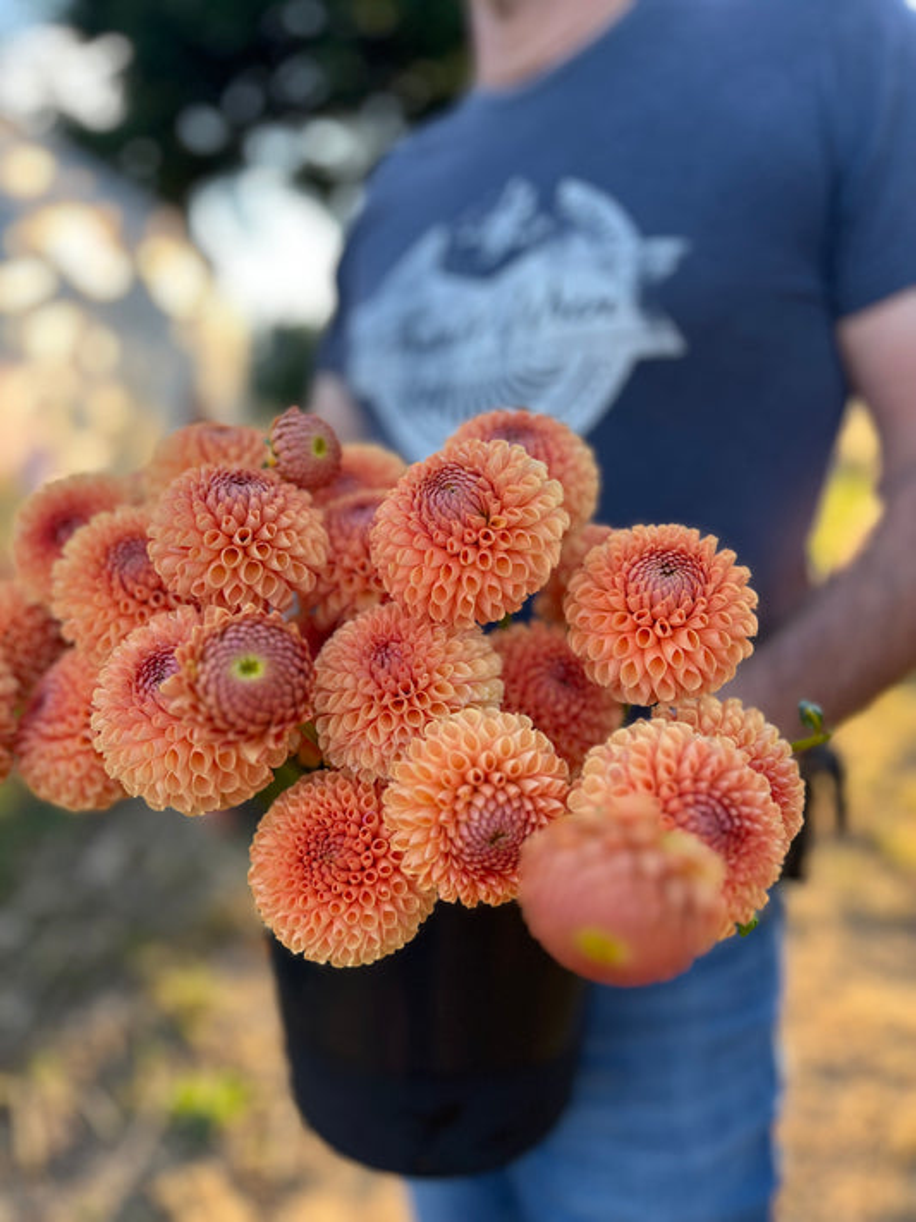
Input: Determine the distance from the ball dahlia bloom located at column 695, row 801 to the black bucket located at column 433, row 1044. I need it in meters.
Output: Roughly 0.292 meters in a straight line.
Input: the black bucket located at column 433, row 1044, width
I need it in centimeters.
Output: Close to 17.2 centimeters.
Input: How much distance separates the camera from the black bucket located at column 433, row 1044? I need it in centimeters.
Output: The camera is 70.9 centimeters from the black bucket located at column 433, row 1044.
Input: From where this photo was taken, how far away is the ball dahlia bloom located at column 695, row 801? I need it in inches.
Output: 19.7 inches, roughly.
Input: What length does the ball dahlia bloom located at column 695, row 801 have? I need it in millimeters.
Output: Around 88 millimeters long.
